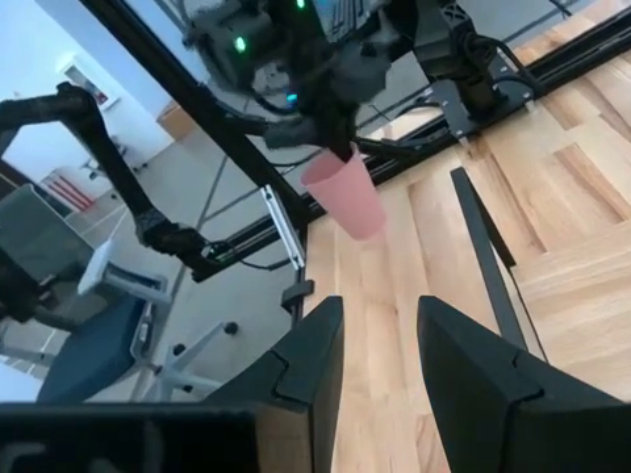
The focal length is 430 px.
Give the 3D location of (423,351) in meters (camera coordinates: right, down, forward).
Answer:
(0.025, 0.027, 0.097)

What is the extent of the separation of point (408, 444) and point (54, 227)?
1812 mm

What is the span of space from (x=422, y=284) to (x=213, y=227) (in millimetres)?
2997

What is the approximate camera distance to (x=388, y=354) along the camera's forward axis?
484 millimetres

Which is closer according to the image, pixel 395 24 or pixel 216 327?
pixel 395 24

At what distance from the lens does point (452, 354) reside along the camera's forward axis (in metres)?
0.079

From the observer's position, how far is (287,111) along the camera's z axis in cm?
45.6

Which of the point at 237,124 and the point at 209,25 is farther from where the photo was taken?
the point at 237,124

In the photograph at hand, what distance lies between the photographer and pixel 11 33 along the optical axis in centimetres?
473.6

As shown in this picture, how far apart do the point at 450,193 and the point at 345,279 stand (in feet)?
0.641

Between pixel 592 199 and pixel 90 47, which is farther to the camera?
pixel 90 47

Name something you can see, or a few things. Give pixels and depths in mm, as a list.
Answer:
- table (383, 296): 550 mm
- cup (349, 193): 564 mm

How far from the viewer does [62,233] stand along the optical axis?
180.4 cm

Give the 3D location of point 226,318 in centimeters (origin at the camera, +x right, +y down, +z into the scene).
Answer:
(-48.7, 45.8, 240.6)

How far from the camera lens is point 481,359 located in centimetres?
7.0

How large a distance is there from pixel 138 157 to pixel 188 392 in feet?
13.605

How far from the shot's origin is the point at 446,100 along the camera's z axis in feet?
2.355

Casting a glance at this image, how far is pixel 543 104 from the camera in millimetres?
599
